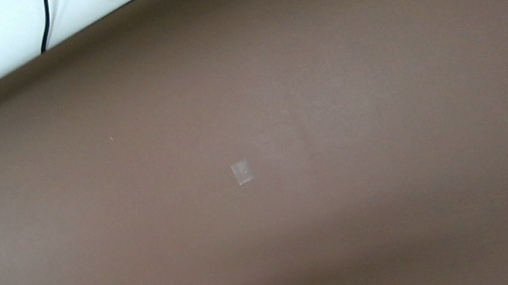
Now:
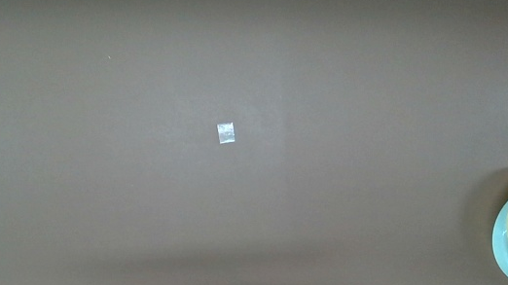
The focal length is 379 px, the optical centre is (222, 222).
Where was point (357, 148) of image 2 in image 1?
[399, 137]
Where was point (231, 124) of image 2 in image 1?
[244, 161]
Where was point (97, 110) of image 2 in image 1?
[117, 191]
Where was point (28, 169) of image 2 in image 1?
[80, 263]
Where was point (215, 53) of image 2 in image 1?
[205, 95]
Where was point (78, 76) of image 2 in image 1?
[92, 166]
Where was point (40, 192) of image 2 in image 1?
[95, 280]
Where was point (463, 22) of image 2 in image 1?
out of view
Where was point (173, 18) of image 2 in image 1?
[155, 78]
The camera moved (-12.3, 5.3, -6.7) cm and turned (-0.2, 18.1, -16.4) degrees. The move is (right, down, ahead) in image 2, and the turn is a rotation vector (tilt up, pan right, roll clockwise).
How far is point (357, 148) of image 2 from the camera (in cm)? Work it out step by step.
In image 1: (399, 137)
Lens distortion: small
Without the rotation = (399, 137) rotated by (0.2, -18.1, 16.4) degrees = (284, 176)
Parallax in x = 284 - 357 = -73 px
Pixels from centre = 284 - 222 = 62 px
Depth = (focal length · move right - pixels from centre · move ahead) / parallax = (379 · (-12.3) - 62 · (-6.7)) / (-73) = (-4661.7 - (-415.4)) / (-73) = -4246.3 / (-73) = 58.2 cm
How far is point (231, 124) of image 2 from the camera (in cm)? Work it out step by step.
In image 1: (244, 161)
Lens distortion: small
Without the rotation = (244, 161) rotated by (0.2, -18.1, 16.4) degrees = (141, 150)
Parallax in x = 141 - 231 = -90 px
Pixels from centre = 141 - 222 = -81 px
Depth = (focal length · move right - pixels from centre · move ahead) / parallax = (379 · (-12.3) - (-81) · (-6.7)) / (-90) = (-4661.7 - 542.7) / (-90) = -5204.4 / (-90) = 57.8 cm
